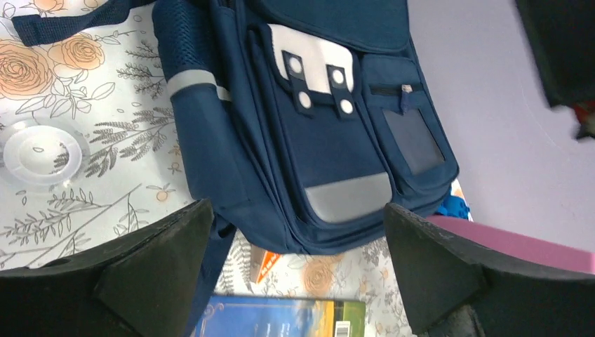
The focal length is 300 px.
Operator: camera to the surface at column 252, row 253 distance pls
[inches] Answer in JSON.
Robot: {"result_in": 11.4}
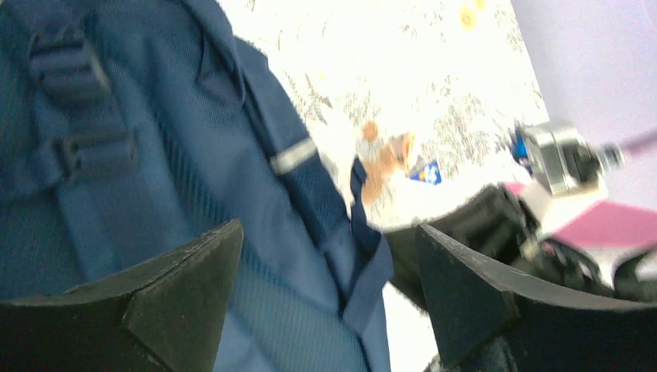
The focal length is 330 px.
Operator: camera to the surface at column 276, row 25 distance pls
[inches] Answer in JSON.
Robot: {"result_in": 12.5}
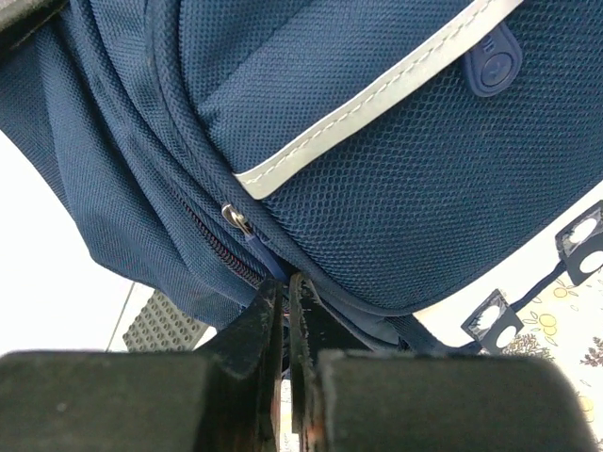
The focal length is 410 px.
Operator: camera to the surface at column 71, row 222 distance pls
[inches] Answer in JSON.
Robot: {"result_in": 25.6}
